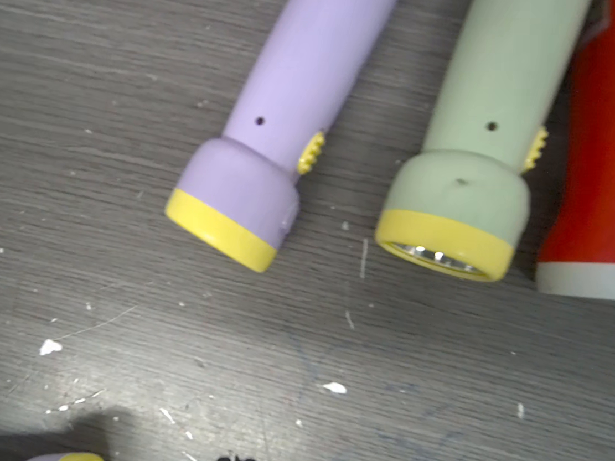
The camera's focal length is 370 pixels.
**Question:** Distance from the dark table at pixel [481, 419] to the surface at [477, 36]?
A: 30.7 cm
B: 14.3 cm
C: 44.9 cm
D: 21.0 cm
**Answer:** B

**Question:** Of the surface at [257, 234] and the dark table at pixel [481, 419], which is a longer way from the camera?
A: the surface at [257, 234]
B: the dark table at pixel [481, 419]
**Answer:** B

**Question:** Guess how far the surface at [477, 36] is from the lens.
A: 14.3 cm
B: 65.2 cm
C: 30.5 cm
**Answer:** A

